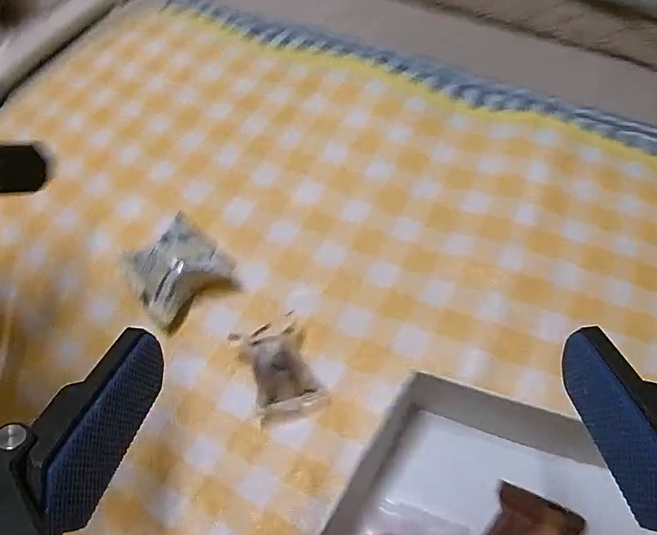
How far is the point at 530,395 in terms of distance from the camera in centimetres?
24.1

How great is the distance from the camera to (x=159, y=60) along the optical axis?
16.04 inches

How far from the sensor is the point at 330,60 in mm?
397

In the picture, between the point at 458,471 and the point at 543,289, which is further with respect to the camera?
the point at 543,289

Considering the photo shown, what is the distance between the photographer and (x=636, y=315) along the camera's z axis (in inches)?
9.88

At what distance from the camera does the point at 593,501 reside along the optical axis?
0.20 metres

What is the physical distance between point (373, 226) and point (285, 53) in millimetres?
206

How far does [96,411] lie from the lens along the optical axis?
0.09m

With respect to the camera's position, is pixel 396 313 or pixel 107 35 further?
pixel 107 35

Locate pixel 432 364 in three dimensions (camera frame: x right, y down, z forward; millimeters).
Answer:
(56, 54, 261)

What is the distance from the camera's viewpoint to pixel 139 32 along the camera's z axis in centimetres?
42.5

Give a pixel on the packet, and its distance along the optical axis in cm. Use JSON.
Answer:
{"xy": [178, 267], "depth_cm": 28.1}

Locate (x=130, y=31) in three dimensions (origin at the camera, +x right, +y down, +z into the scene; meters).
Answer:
(-0.211, -0.234, 0.428)

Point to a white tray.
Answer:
(411, 408)

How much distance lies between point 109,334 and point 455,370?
208 millimetres

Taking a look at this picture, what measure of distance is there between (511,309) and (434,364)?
2.22 inches

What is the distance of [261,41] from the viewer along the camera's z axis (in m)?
0.42

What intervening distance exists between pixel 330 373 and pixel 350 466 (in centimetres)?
5.4

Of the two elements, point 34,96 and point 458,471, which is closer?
point 458,471
